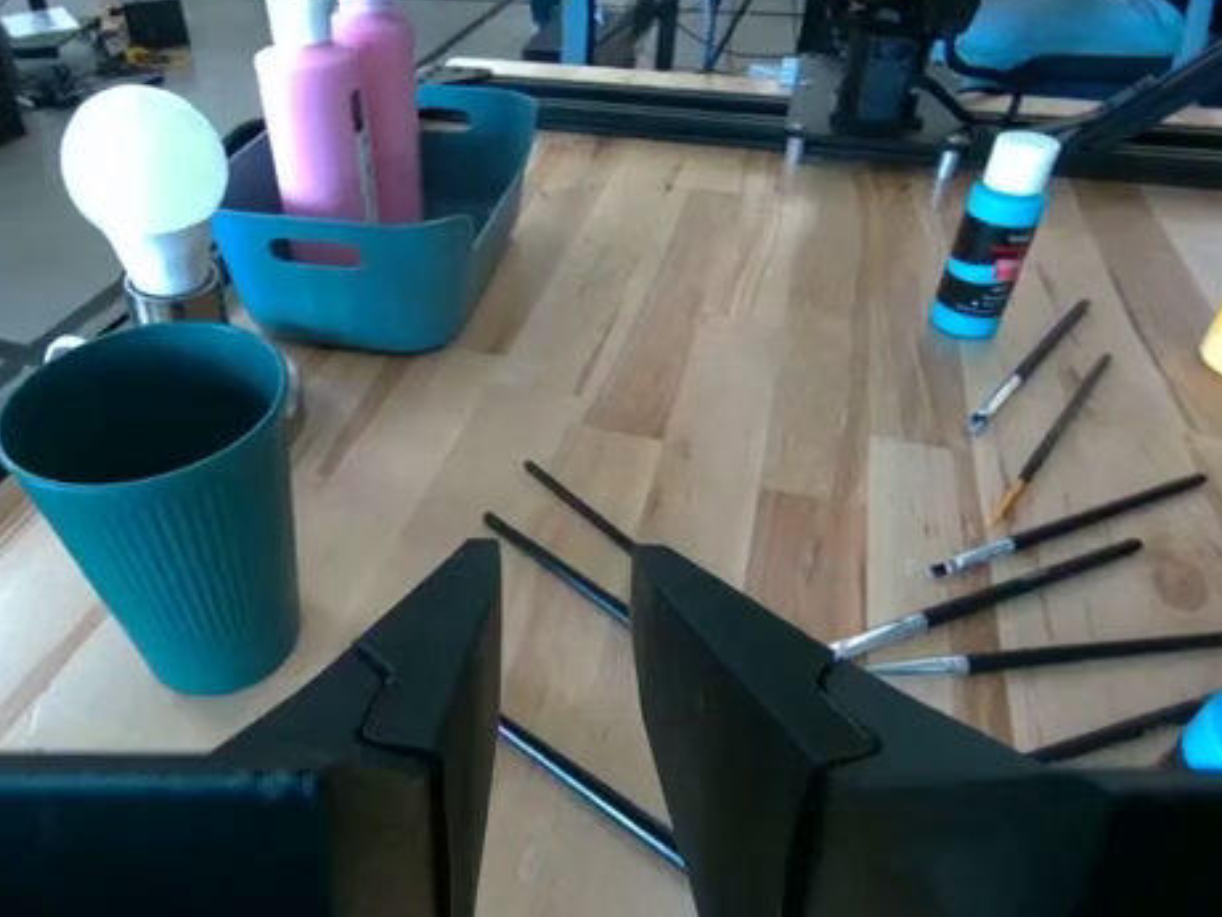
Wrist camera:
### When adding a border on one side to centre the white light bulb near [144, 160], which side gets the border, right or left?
Left.

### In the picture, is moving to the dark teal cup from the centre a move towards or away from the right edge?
Away from.

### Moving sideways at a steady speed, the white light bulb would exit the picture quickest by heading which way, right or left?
Left.

